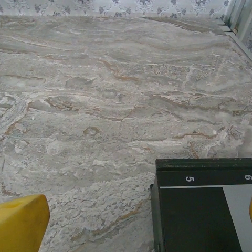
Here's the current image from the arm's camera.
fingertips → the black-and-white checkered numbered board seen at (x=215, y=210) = 5 cm
